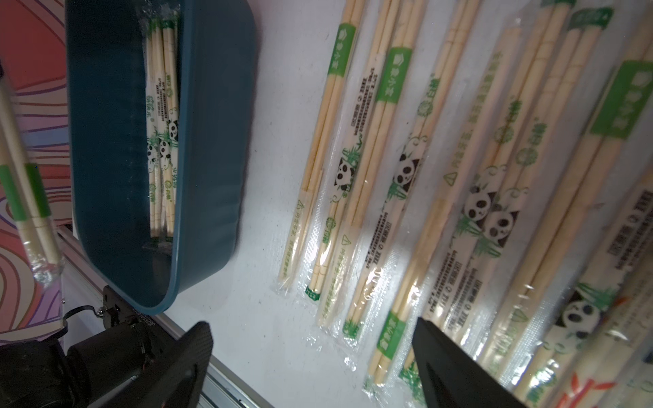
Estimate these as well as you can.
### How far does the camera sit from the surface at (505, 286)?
about 4.6 in

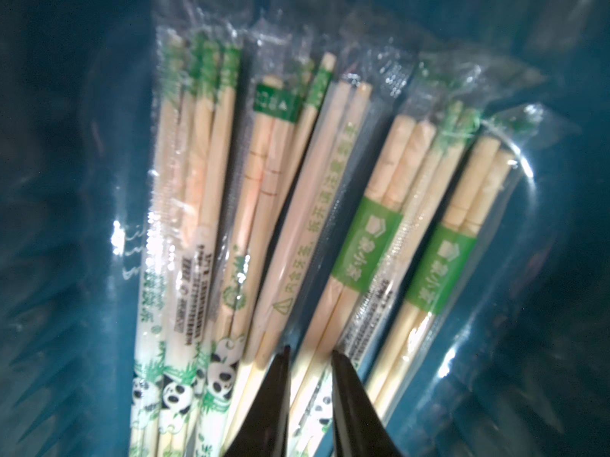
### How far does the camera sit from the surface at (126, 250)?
about 3.3 in

